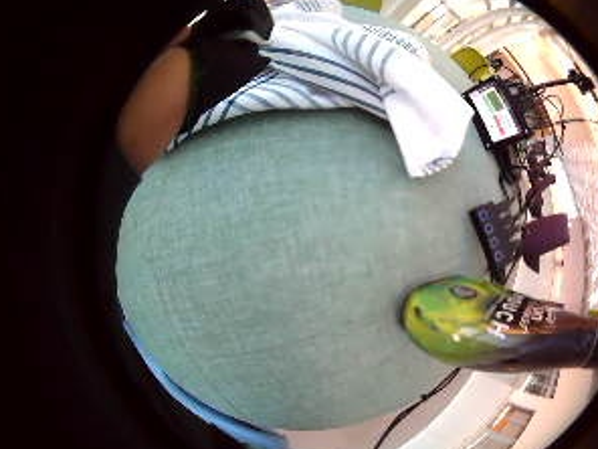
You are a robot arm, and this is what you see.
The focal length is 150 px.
Distance, pixel (388,229) to pixel (342,168)? (in millimeters) -> 63
How far is pixel (322,120) to pixel (396,189)? (in millimeters) -> 90
How far is pixel (227,203) from pixel (267,328)? (in millimeters) -> 99
Which sits closer to the camera, pixel (413,160) or pixel (322,120), in this frame? -> pixel (413,160)
